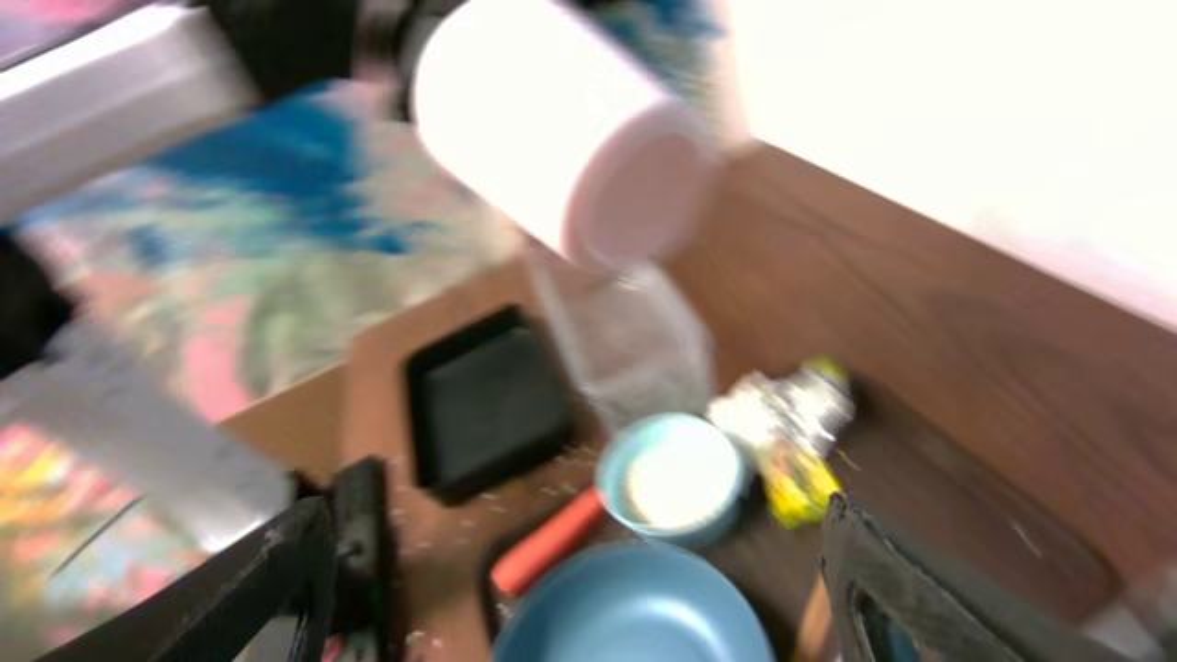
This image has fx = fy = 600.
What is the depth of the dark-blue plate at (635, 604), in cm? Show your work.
Physical span ≈ 17.1 cm
Edges: (523, 603), (747, 603)
Span in pixels = 747 - 523 = 224 px
Depth = focal length · physical span / span in pixels = 600 · 17.1 / 224 = 45.8 cm
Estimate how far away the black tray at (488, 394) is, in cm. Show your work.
Physical span ≈ 19.5 cm
Edges: (412, 440), (556, 368)
Span in pixels = √((556 - 412)² + (440 - 368)²) = 161 px
Depth = focal length · physical span / span in pixels = 600 · 19.5 / 161 = 72.7 cm
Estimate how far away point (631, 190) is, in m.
0.18
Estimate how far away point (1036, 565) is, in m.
0.40
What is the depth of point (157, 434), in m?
0.40
